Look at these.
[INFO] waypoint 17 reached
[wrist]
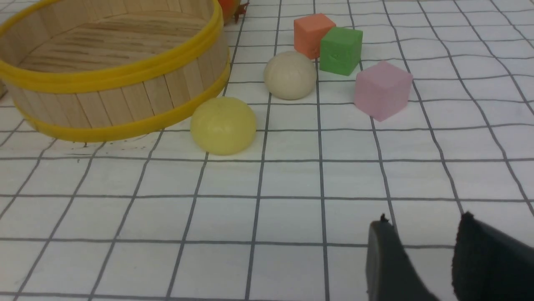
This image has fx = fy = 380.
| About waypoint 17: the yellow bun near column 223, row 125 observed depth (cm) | 30.6 |
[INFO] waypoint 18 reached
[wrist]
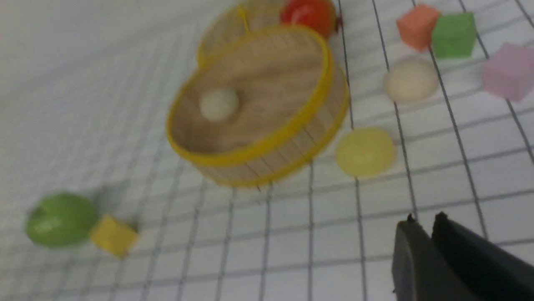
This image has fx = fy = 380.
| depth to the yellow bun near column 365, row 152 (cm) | 35.2 |
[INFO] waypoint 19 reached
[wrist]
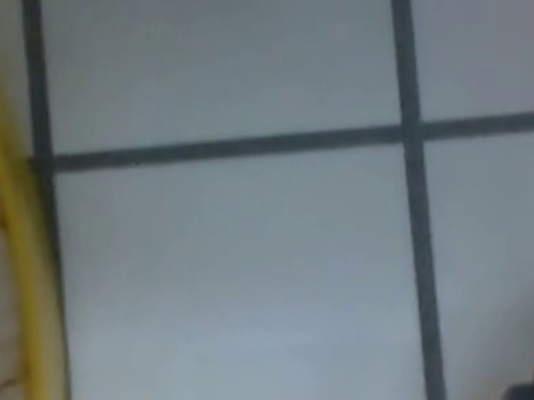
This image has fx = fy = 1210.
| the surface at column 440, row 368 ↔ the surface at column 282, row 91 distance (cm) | 4.2 |
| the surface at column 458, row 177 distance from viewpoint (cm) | 16.1 |
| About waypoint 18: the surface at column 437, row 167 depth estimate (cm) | 33.5 |
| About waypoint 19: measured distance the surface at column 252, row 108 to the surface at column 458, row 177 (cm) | 2.9 |
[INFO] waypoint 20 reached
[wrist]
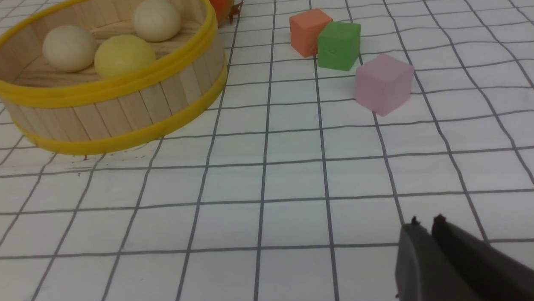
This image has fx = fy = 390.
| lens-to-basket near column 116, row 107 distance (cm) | 31.9 |
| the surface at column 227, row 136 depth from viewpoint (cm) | 34.6 |
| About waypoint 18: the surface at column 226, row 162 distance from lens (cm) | 39.1 |
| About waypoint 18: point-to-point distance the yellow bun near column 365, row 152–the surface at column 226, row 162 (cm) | 14.1 |
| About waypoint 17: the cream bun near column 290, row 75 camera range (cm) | 35.3 |
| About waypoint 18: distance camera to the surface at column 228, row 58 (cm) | 51.8 |
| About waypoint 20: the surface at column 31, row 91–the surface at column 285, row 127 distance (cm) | 20.6 |
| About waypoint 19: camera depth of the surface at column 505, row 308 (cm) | 16.0 |
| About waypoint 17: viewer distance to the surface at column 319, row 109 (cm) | 35.2 |
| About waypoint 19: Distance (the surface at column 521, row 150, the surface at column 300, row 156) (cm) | 2.9 |
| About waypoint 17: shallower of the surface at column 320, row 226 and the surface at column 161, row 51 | surface at column 320, row 226 |
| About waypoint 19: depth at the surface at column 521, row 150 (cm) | 16.0 |
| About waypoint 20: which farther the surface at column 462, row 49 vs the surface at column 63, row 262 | surface at column 462, row 49 |
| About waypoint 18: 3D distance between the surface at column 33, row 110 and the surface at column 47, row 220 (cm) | 63.4 |
